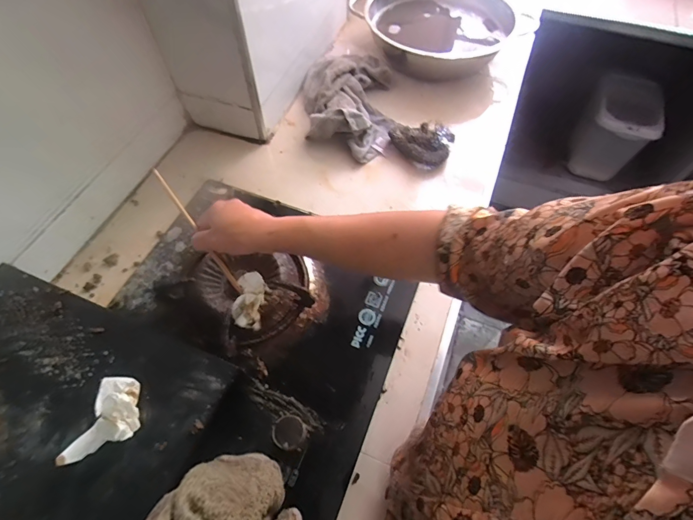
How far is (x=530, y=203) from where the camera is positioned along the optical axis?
1.725 meters

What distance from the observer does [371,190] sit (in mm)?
682

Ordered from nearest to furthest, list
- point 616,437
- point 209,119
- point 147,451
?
point 616,437
point 147,451
point 209,119

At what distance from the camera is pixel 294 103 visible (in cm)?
79.4

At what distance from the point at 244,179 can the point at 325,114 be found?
0.192m

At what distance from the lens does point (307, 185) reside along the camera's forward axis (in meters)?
0.682

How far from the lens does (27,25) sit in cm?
48.9

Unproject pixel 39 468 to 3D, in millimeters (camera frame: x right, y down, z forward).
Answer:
(-299, 203, 370)

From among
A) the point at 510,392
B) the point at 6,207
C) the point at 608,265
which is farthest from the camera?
the point at 6,207

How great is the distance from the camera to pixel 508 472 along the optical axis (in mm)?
239

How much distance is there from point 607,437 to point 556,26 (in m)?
1.306

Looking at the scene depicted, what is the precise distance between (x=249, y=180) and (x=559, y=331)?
585 millimetres

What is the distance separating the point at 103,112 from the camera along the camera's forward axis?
606 millimetres

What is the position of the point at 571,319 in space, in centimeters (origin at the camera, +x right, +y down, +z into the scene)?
(12.7, 3.4, 21.5)

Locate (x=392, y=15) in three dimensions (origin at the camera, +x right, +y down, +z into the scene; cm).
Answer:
(12.5, -65.9, 102.3)

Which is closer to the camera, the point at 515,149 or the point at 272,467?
the point at 272,467

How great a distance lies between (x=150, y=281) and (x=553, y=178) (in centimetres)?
157.5

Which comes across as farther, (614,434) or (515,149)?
(515,149)

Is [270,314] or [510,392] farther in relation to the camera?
[270,314]

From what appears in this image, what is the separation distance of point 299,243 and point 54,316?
1.009 ft

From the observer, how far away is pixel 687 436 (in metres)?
0.142

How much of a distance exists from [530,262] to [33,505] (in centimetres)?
48.8

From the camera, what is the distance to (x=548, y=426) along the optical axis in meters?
0.218
